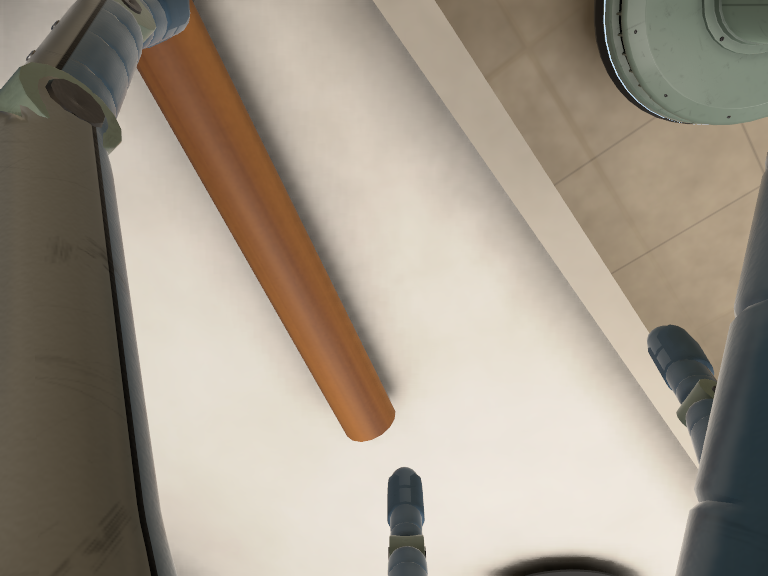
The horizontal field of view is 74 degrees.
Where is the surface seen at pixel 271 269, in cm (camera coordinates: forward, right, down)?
(26.5, -5.8, -1.0)

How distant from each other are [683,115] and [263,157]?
903mm

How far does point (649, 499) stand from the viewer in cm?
39.5

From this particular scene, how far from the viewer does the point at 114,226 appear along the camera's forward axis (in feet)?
0.199

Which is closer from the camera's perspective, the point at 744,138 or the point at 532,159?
the point at 532,159

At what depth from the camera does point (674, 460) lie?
37.5cm

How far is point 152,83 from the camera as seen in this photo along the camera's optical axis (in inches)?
8.87

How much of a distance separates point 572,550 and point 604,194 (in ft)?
3.269

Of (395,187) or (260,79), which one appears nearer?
(260,79)

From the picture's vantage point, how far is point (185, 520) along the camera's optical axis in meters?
0.418

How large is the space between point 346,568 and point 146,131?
0.382 meters

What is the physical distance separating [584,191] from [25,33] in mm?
1190

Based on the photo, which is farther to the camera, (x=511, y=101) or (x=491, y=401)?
(x=511, y=101)

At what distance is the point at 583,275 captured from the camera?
10.61 inches

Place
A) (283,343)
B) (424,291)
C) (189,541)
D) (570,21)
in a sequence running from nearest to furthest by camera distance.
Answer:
(424,291), (283,343), (189,541), (570,21)

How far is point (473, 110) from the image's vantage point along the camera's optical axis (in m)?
0.231

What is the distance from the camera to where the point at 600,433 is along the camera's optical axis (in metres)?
0.363

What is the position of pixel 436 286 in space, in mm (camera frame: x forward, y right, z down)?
(309, 32, -1)

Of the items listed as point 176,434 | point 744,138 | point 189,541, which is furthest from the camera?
point 744,138

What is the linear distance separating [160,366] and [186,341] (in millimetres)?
30

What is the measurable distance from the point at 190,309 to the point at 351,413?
12.0 cm

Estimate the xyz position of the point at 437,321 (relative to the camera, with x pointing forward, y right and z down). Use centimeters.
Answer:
(32.1, 3.4, 2.1)

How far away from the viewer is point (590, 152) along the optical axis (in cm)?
118.8
